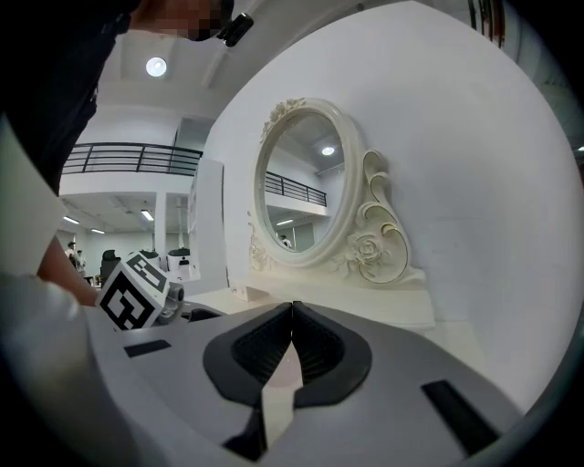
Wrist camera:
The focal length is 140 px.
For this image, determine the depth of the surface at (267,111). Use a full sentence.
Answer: Looking through the camera, the surface at (267,111) is about 0.662 m away.
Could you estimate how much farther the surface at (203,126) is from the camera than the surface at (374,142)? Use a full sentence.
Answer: The depth of the surface at (203,126) exceeds that of the surface at (374,142) by 3.243 m.
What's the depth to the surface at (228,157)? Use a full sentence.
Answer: The distance from the camera to the surface at (228,157) is 1.164 m.
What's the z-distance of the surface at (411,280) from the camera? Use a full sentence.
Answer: The z-distance from the camera to the surface at (411,280) is 0.219 m.
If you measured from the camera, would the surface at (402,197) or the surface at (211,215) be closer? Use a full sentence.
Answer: From the camera's viewpoint, the closer of the surface at (402,197) and the surface at (211,215) is the surface at (402,197).
